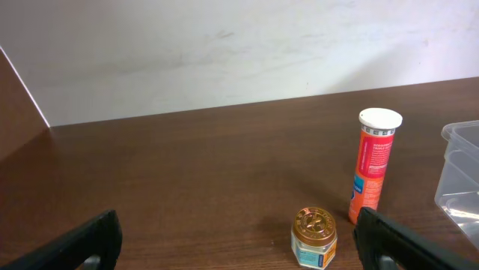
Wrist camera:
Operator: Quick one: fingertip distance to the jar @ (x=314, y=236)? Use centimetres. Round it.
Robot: 15
